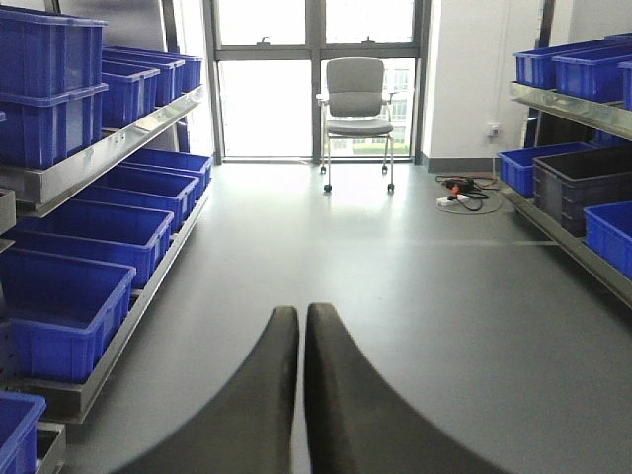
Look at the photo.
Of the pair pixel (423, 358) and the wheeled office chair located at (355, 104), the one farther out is the wheeled office chair located at (355, 104).
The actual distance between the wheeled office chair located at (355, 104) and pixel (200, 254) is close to 5.8 ft.
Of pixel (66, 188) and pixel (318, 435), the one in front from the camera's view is pixel (318, 435).
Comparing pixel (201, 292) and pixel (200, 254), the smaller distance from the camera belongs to pixel (201, 292).
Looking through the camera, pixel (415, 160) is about 13.4 ft away.
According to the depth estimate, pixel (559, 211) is 7.1 ft from the camera.
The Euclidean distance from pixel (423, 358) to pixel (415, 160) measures 8.7 ft.
